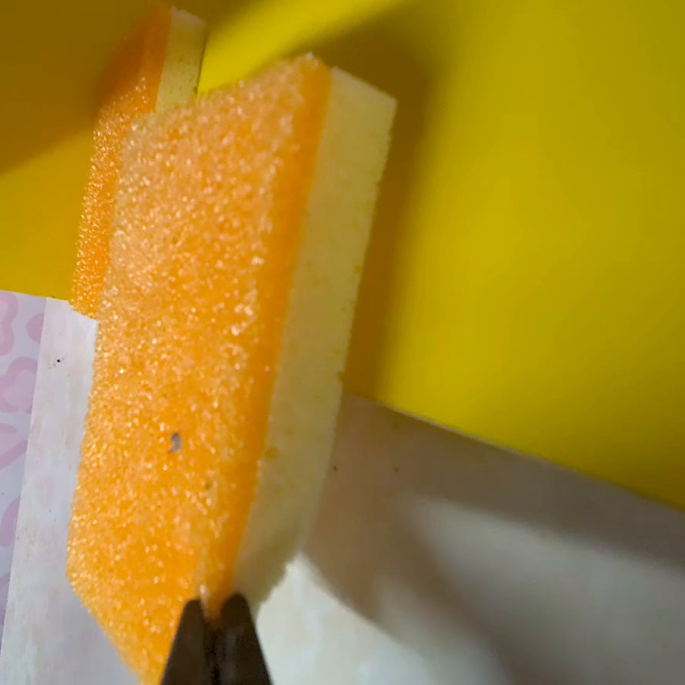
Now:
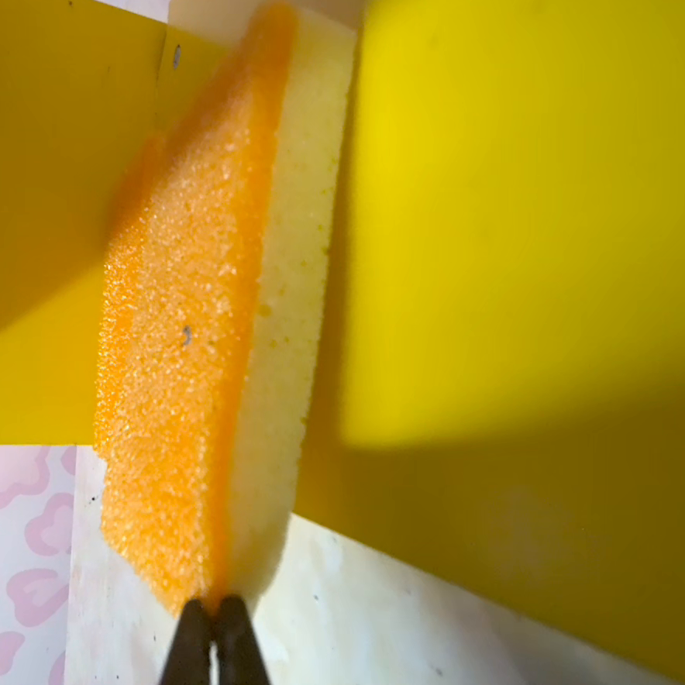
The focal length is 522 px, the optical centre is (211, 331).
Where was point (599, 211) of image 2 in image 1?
[500, 120]
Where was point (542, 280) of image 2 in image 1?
[453, 171]
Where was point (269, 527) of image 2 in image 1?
moved
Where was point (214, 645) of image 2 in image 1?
on the gripper
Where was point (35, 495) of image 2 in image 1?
out of view
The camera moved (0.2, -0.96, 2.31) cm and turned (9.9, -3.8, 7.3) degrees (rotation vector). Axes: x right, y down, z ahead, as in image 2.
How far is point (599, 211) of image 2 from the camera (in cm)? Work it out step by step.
Same point in image 1: (500, 120)
Lens distortion: small, but non-square pixels can throw off triangulation
Depth by eye ≈ 6.3 cm
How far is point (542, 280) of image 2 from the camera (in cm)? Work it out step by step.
Same point in image 1: (453, 171)
Lens distortion: small, but non-square pixels can throw off triangulation
Depth by eye ≈ 6.9 cm
